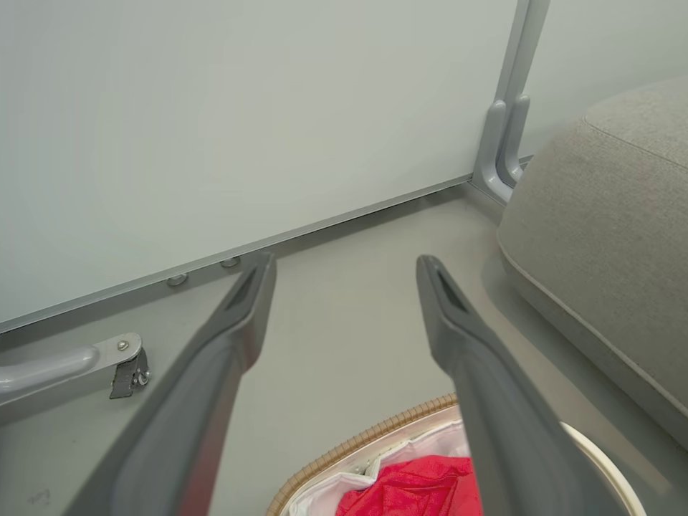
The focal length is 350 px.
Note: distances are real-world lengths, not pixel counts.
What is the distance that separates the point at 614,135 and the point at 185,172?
539mm

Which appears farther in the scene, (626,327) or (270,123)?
(270,123)

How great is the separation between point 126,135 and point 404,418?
462 mm

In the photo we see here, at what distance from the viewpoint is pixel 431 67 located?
56.2 cm

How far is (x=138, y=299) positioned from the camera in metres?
0.636

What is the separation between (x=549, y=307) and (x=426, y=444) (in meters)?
0.277

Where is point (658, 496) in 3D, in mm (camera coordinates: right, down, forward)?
(379, 287, 407)

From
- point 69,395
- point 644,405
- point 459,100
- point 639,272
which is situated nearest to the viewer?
point 639,272

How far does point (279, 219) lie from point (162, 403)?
57.2 centimetres

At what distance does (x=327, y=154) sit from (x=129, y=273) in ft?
1.239

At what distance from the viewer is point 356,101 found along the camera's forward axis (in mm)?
540

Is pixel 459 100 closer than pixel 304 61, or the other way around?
pixel 304 61

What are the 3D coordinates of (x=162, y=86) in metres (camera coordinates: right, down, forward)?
(-0.221, -0.210, 0.407)

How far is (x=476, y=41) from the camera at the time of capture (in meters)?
0.569

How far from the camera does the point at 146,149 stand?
444 millimetres

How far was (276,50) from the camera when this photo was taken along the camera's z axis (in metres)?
0.441

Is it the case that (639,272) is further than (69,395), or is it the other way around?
(69,395)

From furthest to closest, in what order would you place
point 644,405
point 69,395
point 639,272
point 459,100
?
point 459,100
point 69,395
point 644,405
point 639,272

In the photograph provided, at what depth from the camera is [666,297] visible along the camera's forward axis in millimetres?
350

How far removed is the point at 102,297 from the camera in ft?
1.827

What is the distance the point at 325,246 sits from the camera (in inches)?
28.66

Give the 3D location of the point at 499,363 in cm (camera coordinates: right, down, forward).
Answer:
(3.2, 2.1, 7.2)

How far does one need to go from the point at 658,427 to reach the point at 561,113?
0.652 metres
